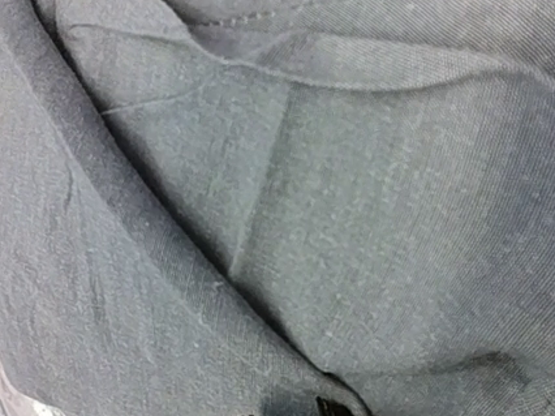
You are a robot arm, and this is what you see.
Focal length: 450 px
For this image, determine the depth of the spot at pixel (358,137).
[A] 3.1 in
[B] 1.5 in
A
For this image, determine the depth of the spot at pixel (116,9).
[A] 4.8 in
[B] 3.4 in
A
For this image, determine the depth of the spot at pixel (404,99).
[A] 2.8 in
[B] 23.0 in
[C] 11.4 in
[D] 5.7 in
A
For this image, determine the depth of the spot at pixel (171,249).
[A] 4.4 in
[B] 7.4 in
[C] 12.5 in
A
